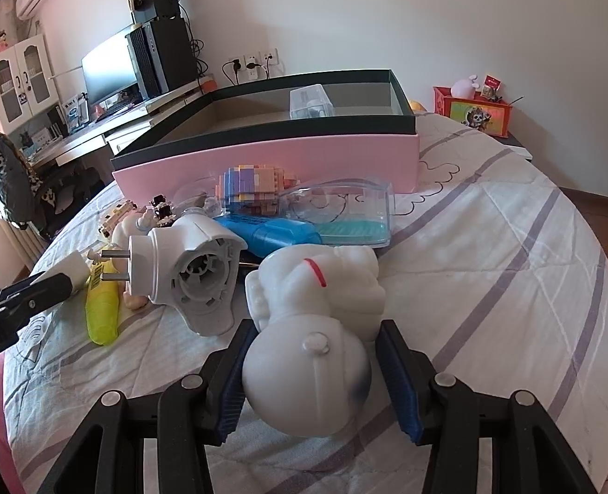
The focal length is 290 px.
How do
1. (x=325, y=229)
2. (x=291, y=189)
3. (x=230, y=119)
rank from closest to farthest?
(x=325, y=229), (x=291, y=189), (x=230, y=119)

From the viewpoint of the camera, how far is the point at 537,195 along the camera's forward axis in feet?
0.565

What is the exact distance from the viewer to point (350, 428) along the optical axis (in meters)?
0.091

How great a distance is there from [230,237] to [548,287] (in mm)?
169

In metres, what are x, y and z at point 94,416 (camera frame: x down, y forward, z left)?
(0.045, 0.052, 0.058)

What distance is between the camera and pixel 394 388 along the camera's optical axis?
82 millimetres

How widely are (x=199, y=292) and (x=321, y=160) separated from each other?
0.122 metres

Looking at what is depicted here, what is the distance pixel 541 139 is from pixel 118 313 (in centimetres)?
177.7

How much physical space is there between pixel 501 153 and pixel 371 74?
20.7cm

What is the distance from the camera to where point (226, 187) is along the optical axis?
174mm

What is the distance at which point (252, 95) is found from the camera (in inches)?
15.15

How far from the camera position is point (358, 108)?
363 mm

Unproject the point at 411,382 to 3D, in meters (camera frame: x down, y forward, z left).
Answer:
(0.039, 0.071, -0.030)

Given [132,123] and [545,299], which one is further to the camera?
[132,123]

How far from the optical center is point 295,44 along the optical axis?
43.14 inches

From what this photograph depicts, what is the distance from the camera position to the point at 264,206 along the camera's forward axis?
17.7 cm

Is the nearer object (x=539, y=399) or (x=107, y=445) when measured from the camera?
(x=107, y=445)

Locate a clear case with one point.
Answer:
[311,102]
